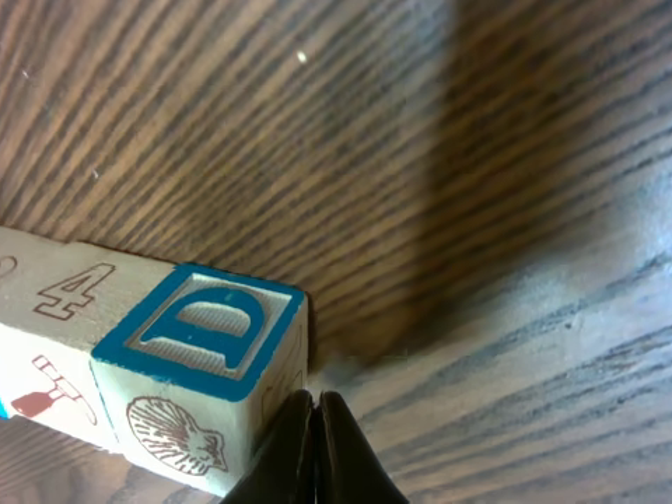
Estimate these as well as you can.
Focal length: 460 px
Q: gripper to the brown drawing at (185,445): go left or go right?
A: Left.
